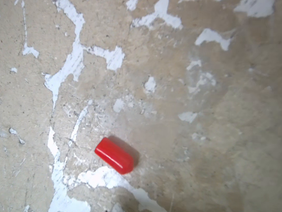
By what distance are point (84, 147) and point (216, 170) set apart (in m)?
0.076

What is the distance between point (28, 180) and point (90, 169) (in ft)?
0.173

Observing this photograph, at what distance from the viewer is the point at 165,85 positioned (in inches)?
4.17

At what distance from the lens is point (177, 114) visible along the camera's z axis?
104 mm

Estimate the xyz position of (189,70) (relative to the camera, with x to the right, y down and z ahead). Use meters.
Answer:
(0.024, -0.017, 0.105)

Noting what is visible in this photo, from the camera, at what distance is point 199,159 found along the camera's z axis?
0.328 feet

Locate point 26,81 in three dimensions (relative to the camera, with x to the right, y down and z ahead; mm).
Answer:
(-87, -18, 120)

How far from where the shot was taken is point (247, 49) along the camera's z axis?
10.2 cm

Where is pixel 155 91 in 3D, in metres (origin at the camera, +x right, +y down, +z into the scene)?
(0.007, -0.007, 0.106)

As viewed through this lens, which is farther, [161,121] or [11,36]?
[11,36]

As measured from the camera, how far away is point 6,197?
11.4 cm

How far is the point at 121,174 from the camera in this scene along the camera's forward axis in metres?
0.096

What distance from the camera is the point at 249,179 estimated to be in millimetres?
96

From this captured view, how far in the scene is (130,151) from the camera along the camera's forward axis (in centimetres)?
10.5

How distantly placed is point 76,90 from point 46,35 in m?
0.046

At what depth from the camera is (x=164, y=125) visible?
10.4 cm

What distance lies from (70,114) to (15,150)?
0.183 feet

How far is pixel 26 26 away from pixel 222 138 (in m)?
0.149

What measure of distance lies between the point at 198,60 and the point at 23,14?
0.423 feet

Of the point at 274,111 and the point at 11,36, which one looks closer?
the point at 274,111
